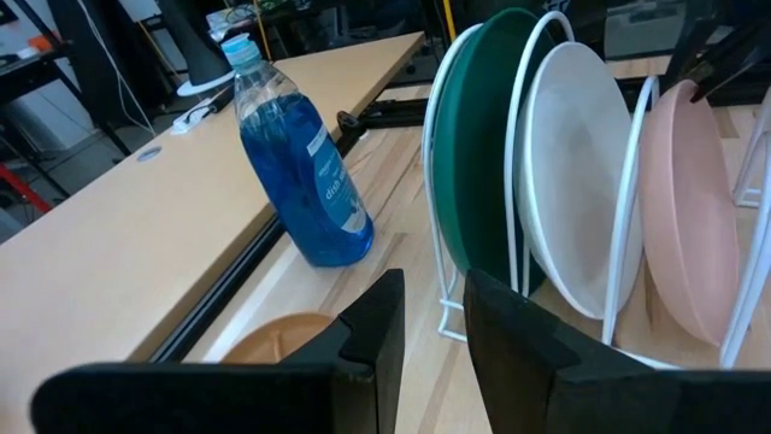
<question>Should the camera pan right to bring the white plate near (574, 118) to the centre of the shot?</question>
<answer>yes</answer>
<question>If the white plate near (574, 118) were pushed sideways toward the image's middle, would it go right or left?</question>
<answer>left</answer>
